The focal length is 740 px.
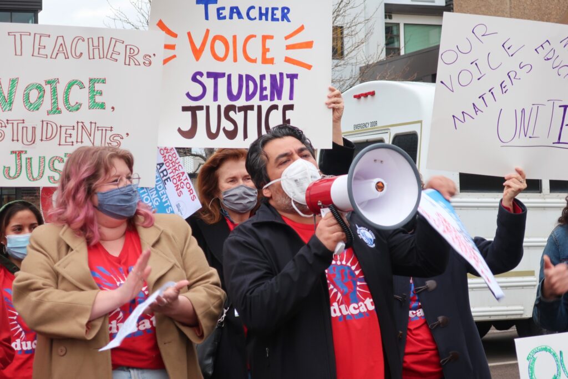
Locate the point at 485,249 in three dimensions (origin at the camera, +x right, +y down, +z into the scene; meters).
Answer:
(0.93, 0.28, 3.40)

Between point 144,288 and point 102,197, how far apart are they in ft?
1.35

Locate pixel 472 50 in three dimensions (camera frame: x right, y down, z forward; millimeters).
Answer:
(908, -671, 3549)

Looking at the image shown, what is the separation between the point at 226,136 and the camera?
4.26 meters

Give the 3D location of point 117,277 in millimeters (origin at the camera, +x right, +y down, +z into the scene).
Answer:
(-655, 345, 2900)

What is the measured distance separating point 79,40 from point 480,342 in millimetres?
2686

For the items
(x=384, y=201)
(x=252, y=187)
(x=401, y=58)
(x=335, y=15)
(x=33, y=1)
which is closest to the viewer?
(x=384, y=201)

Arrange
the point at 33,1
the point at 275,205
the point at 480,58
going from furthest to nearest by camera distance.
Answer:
1. the point at 33,1
2. the point at 480,58
3. the point at 275,205

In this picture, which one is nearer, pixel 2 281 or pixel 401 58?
pixel 2 281

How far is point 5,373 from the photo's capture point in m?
3.60

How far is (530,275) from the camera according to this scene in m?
8.28

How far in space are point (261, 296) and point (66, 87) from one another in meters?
2.06

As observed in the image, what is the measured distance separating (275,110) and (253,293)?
1.82 meters

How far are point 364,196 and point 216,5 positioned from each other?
2.23 metres

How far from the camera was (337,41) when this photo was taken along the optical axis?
1709 centimetres

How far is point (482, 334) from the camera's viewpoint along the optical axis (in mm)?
8867

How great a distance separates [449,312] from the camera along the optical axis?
3.48 metres

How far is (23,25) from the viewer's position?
4078 mm

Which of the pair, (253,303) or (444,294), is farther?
(444,294)

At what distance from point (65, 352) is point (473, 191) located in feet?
19.8

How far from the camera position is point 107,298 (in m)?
2.71

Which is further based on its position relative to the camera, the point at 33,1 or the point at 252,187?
the point at 33,1

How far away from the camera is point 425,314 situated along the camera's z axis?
3482 mm
